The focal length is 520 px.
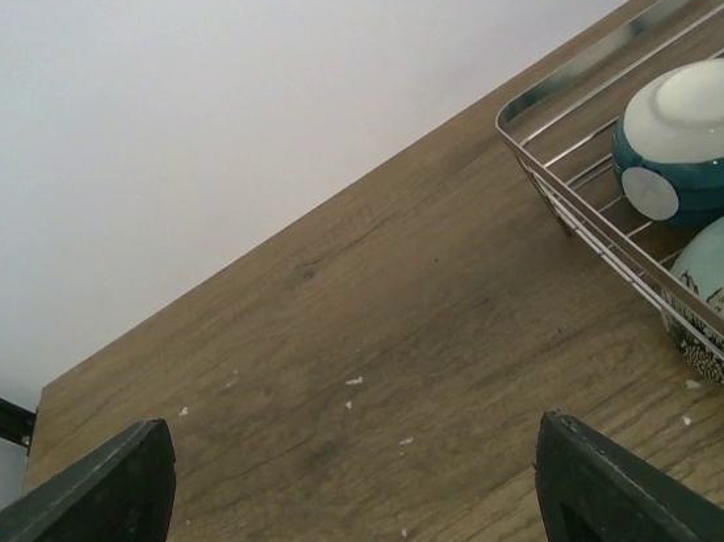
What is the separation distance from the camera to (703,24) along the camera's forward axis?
47.4cm

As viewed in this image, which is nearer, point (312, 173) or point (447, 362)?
point (447, 362)

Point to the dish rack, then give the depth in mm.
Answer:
(609, 50), 362 mm

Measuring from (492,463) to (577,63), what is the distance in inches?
10.89

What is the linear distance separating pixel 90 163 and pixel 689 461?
0.522m

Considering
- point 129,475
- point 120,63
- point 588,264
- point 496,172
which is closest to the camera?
point 129,475

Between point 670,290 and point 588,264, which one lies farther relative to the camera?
point 588,264

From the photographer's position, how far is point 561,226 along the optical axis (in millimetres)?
416

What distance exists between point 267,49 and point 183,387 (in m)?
0.336

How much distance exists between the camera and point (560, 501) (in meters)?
0.085

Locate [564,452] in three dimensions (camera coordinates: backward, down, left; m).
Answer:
(-0.083, 0.029, -0.032)

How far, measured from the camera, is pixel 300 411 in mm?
427

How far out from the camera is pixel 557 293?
383 millimetres

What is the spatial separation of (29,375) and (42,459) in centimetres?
11.9

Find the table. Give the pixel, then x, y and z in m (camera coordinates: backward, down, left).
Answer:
(359, 310), at (-0.464, 0.035, 0.003)

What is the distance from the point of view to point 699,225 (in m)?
0.325

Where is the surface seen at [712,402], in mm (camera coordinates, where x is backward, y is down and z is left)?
(-296, 75, -200)

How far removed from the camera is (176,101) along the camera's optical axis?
46.8cm

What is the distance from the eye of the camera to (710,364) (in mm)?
272
